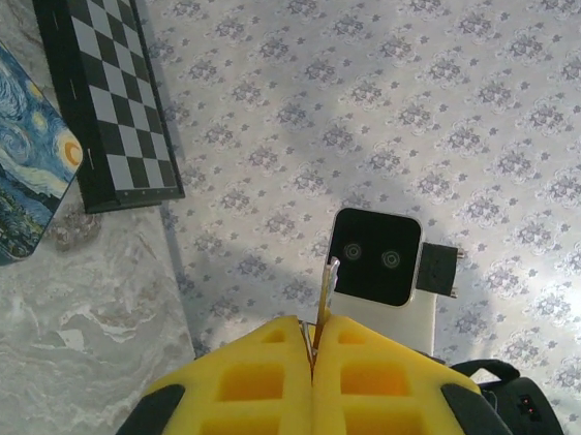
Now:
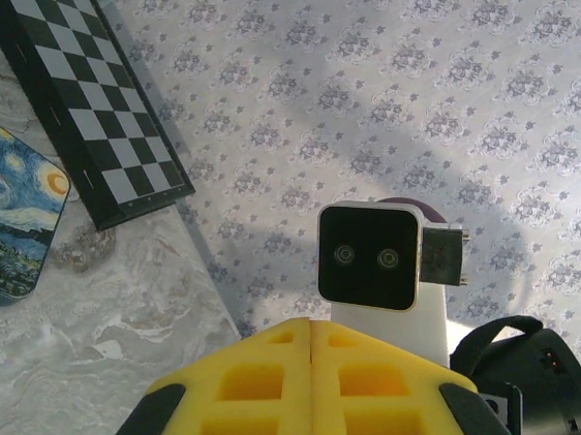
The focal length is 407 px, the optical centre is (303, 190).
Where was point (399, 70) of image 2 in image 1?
[404, 125]
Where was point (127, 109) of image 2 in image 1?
[140, 100]
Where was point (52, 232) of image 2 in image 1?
[58, 201]
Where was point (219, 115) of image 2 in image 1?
[223, 128]
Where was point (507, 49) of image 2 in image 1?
[504, 128]
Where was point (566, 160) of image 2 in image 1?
[539, 241]
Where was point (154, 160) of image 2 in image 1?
[154, 156]
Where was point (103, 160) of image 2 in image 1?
[110, 144]
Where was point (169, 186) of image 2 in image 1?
[162, 185]
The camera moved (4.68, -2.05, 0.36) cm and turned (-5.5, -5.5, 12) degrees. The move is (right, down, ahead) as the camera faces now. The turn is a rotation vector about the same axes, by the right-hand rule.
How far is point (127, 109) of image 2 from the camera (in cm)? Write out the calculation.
In image 1: (140, 100)
Lens distortion: small
With the camera's turn undone = (140, 100) rotated by (5.5, 5.5, -12) degrees = (162, 94)
Parallax in x = 162 - 127 = 35 px
Pixels from centre = 162 - 303 = -141 px
Depth = (focal length × move right - pixels from centre × move ahead) / parallax = (407 × 4.68 - (-141) × 0.36) / 35 = (1904.76 - (-50.76)) / 35 = 1955.52 / 35 = 55.9 cm
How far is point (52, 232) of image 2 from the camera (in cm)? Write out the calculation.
In image 1: (58, 201)
Lens distortion: small
With the camera's turn undone = (58, 201) rotated by (5.5, 5.5, -12) degrees = (112, 207)
Parallax in x = 112 - 52 = 60 px
Pixels from centre = 112 - 303 = -191 px
Depth = (focal length × move right - pixels from centre × move ahead) / parallax = (407 × 4.68 - (-191) × 0.36) / 60 = (1904.76 - (-68.76)) / 60 = 1973.52 / 60 = 32.9 cm
